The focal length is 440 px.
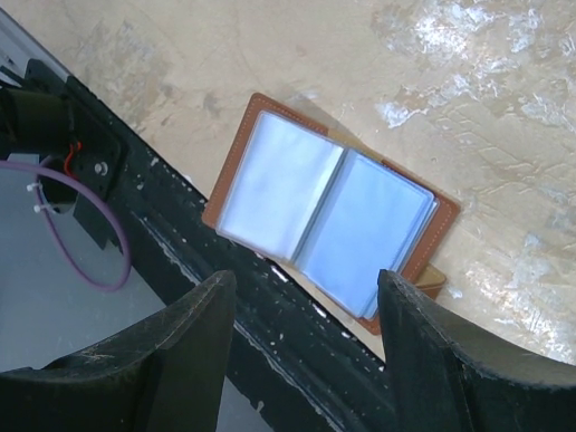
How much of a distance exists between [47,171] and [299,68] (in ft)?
0.97

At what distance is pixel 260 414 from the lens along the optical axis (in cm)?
35.2

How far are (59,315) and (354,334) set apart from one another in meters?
0.39

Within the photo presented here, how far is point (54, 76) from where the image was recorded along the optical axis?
1.606 feet

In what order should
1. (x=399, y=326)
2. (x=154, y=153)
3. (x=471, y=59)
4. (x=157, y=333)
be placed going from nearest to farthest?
(x=157, y=333)
(x=399, y=326)
(x=471, y=59)
(x=154, y=153)

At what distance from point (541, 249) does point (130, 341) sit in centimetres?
22.1

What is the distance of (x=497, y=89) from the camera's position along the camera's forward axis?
23.8cm

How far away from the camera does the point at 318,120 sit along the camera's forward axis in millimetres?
306

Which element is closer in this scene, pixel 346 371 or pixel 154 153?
pixel 346 371

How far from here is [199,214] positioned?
1.253ft

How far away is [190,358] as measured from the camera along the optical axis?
0.309 feet

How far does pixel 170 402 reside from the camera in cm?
8.2

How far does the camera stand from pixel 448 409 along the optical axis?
72 mm

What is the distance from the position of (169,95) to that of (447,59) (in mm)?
244

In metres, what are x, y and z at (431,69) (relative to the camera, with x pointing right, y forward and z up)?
(0.085, 0.258, 0.087)

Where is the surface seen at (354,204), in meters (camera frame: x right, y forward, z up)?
(0.043, 0.282, 0.007)

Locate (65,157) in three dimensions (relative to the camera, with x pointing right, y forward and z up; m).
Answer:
(-0.233, 0.470, 0.061)

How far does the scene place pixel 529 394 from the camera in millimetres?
45

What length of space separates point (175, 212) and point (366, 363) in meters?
0.21

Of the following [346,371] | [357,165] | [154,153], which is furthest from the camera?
[154,153]

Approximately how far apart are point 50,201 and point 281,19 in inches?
13.95

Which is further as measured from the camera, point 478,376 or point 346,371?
point 346,371

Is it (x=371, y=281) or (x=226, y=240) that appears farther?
(x=226, y=240)
